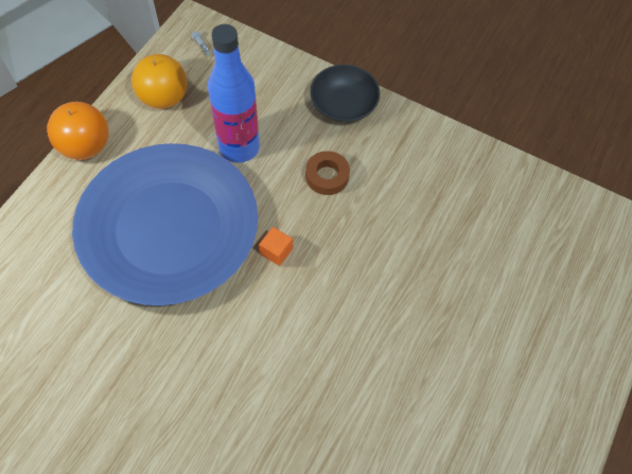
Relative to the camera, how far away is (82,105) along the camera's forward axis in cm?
95.9

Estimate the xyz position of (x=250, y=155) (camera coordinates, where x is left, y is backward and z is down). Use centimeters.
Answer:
(9.4, -99.9, -11.7)

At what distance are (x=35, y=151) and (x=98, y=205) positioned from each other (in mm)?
1239

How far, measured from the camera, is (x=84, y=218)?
0.936 m

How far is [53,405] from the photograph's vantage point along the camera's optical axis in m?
0.845

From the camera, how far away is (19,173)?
2020mm

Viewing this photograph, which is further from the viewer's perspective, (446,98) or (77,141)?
(446,98)

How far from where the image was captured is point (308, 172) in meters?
0.979

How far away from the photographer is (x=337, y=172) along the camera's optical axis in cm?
99.9

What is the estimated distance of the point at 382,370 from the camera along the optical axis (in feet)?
2.865

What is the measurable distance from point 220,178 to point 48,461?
16.48 inches

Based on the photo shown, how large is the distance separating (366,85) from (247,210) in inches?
11.05

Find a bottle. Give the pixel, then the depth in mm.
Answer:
(232, 99), 878 mm

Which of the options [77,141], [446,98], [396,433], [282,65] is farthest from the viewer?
[446,98]

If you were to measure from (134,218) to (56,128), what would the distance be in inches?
6.19

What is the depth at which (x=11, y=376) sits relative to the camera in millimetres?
859

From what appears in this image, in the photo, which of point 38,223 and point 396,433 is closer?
point 396,433

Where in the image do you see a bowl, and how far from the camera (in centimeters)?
(345, 93), 106.1 centimeters

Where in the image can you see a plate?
(164, 224)

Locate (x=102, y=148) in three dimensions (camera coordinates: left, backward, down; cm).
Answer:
(30.0, -98.2, -12.4)
